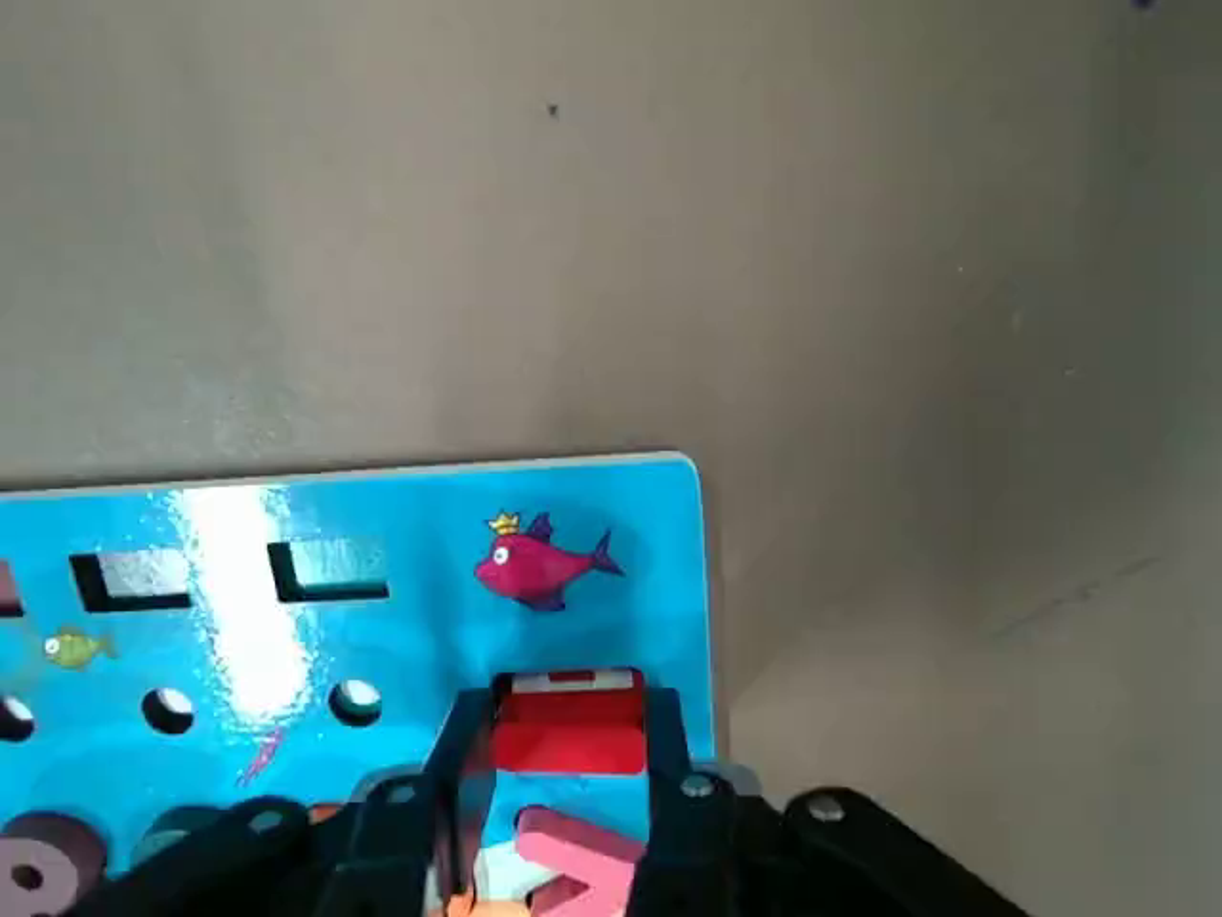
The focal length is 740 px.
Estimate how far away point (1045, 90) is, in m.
0.132
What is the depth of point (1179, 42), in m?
0.129
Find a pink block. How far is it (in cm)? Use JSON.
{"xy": [583, 851], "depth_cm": 17.1}
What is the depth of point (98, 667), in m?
0.172
